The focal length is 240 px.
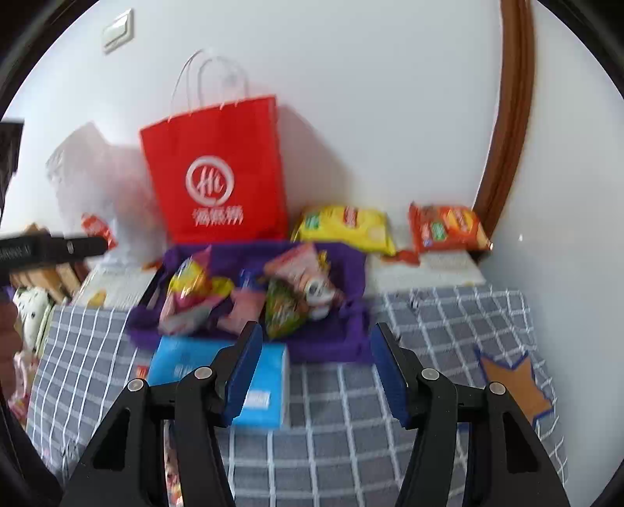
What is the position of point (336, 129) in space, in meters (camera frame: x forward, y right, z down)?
(0.392, 0.036, -0.250)

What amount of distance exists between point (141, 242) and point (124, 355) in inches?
8.91

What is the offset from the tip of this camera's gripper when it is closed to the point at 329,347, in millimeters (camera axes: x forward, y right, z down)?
(126, 13, 55)

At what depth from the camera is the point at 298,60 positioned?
0.295 meters

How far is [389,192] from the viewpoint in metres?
0.483

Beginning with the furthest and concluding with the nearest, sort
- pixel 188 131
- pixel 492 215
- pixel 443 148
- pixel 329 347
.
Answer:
pixel 492 215 > pixel 443 148 > pixel 188 131 > pixel 329 347

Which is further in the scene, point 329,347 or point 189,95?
point 189,95

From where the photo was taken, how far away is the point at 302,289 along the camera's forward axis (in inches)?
11.01

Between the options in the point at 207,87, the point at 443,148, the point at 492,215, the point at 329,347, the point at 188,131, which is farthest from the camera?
the point at 492,215

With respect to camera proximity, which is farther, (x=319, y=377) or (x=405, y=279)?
(x=405, y=279)

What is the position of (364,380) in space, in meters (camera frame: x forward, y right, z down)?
(0.259, 0.056, 0.137)

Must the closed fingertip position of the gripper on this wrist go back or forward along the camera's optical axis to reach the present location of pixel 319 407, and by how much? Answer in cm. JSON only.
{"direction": "forward", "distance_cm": 10.5}

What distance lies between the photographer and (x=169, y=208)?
0.367m

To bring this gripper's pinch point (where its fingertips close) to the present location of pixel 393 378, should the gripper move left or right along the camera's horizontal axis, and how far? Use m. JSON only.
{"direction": "right", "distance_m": 0.027}

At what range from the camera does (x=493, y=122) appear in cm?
35.1

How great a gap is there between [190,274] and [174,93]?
0.346 meters

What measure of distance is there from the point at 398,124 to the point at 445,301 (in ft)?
1.089

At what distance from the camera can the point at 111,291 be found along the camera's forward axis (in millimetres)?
359

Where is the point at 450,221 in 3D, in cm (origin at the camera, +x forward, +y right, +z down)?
(45.1, 28.5, -9.4)

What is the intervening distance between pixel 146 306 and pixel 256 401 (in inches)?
10.13

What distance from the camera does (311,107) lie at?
1.182 feet

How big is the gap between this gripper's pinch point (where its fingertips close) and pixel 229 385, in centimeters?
6.8

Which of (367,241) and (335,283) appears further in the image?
(367,241)

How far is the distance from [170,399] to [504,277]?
623 millimetres

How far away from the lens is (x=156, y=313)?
0.313 meters

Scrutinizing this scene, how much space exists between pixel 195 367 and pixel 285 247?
254 millimetres

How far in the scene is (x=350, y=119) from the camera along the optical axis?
1.240 ft
